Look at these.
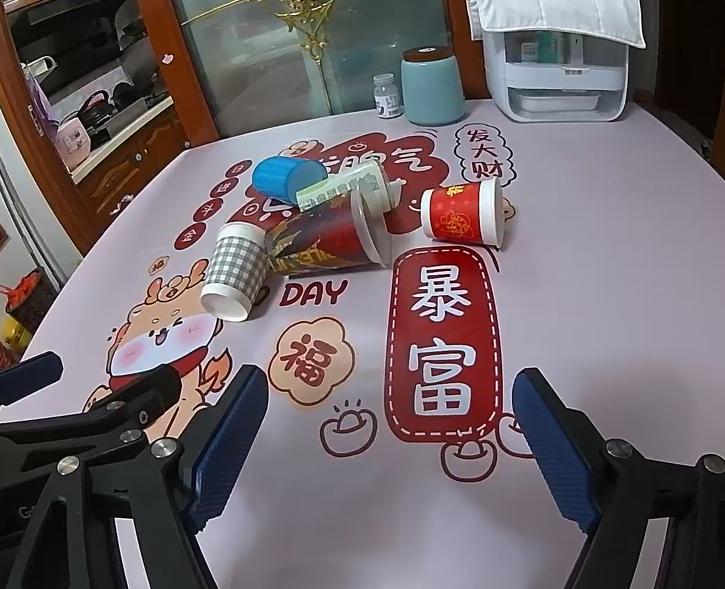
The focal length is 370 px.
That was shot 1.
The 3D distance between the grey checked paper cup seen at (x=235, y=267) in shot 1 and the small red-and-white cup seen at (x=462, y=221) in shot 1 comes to 23 cm.
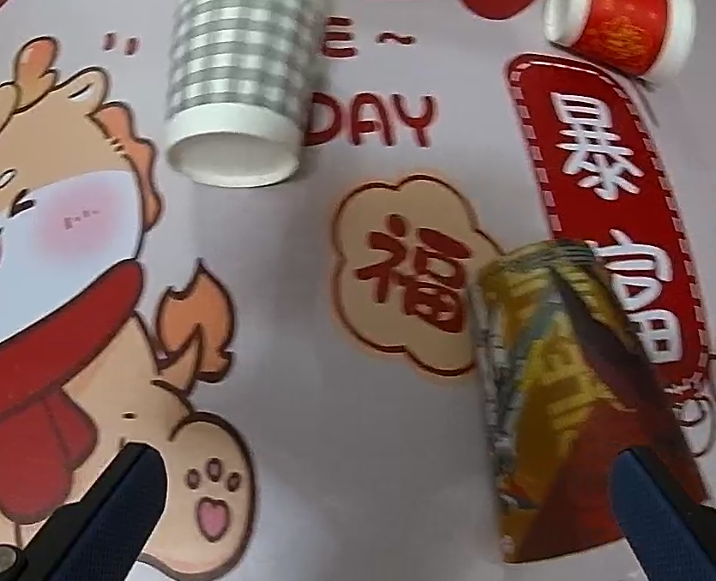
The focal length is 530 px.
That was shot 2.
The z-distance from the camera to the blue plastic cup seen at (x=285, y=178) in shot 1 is 46 cm.
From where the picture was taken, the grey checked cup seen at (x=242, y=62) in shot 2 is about 18 cm away.
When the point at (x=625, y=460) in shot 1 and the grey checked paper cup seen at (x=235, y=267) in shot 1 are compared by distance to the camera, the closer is the point at (x=625, y=460) in shot 1.
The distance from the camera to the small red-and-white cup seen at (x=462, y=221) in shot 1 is 34 cm.
